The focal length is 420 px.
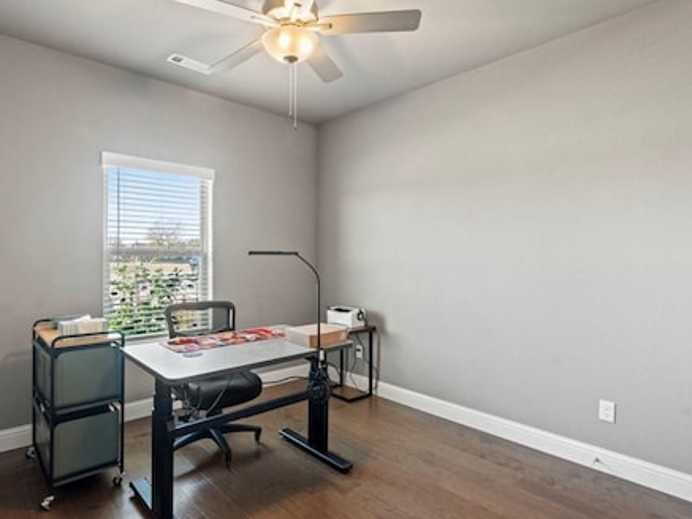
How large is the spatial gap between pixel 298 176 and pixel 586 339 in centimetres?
294

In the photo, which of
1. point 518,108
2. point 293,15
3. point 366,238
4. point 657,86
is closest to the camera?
point 293,15

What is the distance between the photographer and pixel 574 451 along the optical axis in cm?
284

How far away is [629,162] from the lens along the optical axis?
2.62 metres

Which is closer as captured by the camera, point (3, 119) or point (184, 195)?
point (3, 119)

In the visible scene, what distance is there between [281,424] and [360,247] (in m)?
1.78

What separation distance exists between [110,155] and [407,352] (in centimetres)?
289

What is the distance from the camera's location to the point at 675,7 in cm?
244

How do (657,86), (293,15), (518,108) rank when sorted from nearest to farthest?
(293,15)
(657,86)
(518,108)

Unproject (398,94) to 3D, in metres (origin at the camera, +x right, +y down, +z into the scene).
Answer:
(0.45, -1.46, 3.77)

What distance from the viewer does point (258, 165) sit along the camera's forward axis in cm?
409

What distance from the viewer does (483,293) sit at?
3296mm

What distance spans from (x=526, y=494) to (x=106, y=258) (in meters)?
3.16

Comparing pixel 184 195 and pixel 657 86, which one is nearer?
pixel 657 86

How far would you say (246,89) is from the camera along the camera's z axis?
3566mm

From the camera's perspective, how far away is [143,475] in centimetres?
244

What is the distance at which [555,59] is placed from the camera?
2.90 meters

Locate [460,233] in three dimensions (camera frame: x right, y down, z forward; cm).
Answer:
(89, -21, 343)

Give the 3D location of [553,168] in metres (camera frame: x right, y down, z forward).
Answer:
(1.38, -0.61, 2.93)

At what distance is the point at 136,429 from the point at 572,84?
3858mm

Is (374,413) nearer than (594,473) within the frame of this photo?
No

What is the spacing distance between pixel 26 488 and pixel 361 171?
136 inches

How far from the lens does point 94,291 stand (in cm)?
303
